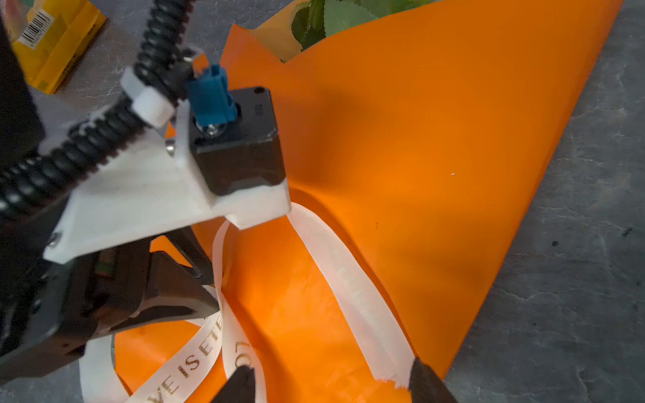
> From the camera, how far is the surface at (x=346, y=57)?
19.0 cm
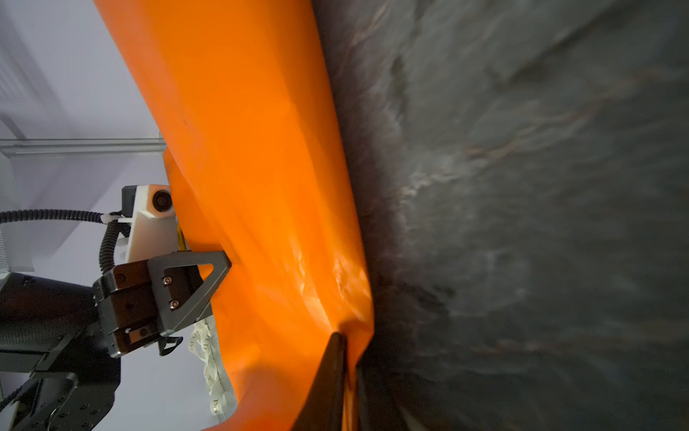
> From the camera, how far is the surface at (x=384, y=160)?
7.2 cm
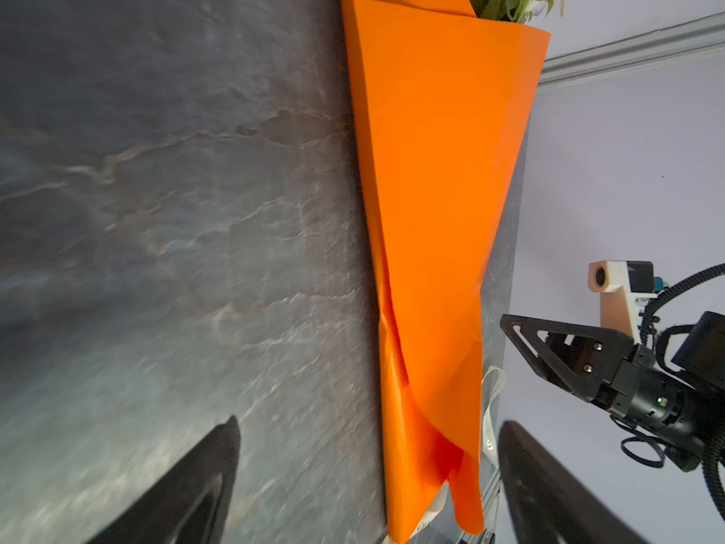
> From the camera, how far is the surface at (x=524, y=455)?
8.0 cm
